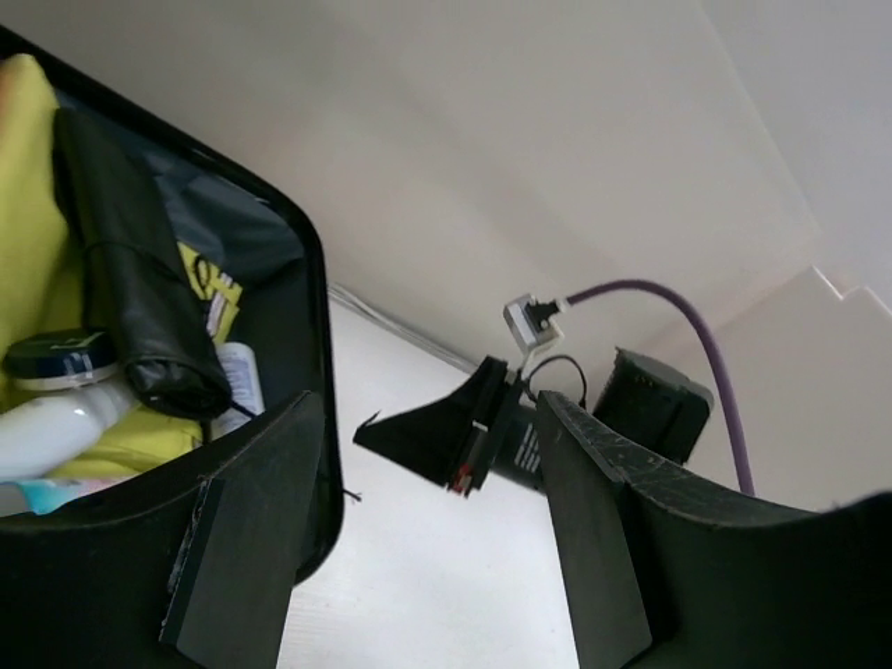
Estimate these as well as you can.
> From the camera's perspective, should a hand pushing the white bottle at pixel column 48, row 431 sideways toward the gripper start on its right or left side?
Left
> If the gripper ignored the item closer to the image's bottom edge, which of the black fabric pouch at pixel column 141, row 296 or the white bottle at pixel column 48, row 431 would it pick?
The black fabric pouch
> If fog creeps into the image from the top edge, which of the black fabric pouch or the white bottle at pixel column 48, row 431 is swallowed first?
The black fabric pouch
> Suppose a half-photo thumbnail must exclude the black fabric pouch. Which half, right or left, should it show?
Right
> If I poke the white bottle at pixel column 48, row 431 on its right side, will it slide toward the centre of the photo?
No
